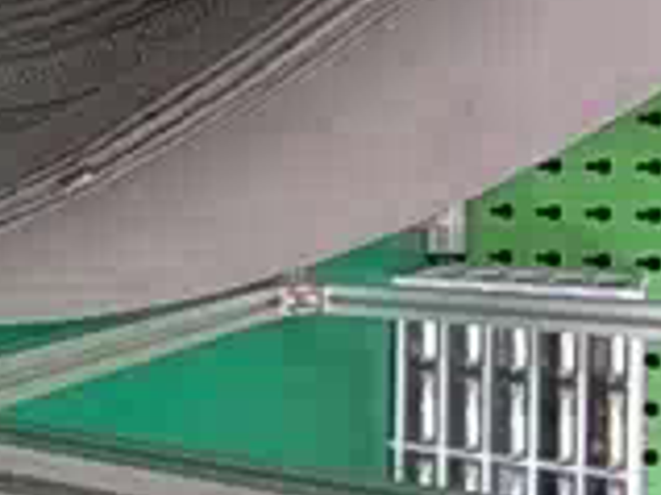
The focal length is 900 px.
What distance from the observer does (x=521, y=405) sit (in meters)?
0.86

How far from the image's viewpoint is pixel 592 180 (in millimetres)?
964

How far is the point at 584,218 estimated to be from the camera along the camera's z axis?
3.185 ft

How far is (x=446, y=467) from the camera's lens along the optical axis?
2.905ft

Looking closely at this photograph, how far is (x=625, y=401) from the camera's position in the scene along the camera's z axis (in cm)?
82.6

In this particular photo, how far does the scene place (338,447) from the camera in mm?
728

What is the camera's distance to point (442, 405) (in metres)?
0.88
